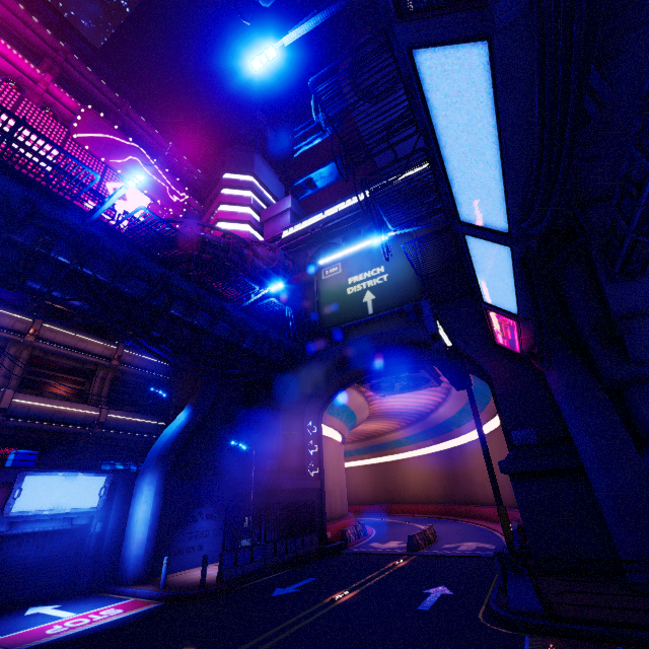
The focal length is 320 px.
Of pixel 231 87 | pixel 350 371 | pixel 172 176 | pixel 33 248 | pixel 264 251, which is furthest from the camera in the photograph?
pixel 231 87

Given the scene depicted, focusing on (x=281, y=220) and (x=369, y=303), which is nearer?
(x=369, y=303)

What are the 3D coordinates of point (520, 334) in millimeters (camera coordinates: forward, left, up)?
(13078, -7908, -388)

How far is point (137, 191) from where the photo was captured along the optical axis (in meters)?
28.0

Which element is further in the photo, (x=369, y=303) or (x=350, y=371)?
(x=350, y=371)

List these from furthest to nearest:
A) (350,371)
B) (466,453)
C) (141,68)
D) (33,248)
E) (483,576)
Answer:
(141,68), (466,453), (350,371), (483,576), (33,248)

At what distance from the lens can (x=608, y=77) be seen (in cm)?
885

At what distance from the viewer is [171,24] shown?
49.8 metres

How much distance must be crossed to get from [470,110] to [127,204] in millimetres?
28913

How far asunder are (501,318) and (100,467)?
20595 millimetres

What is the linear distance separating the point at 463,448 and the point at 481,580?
2779cm

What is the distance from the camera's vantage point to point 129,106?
1211 inches

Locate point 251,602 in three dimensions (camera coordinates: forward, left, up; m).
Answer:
(11.42, 2.55, -9.80)

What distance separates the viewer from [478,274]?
1095 cm

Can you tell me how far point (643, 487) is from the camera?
10234 mm

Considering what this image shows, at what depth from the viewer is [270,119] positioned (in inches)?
2250

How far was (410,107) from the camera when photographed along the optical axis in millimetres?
9117

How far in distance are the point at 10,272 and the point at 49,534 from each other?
1154cm

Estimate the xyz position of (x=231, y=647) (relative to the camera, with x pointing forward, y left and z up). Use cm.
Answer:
(804, 230, -800)

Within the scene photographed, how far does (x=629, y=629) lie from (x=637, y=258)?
10.5 metres

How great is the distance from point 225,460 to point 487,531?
69.7 ft

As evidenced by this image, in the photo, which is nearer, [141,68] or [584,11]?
[584,11]

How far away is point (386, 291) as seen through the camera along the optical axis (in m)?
20.6
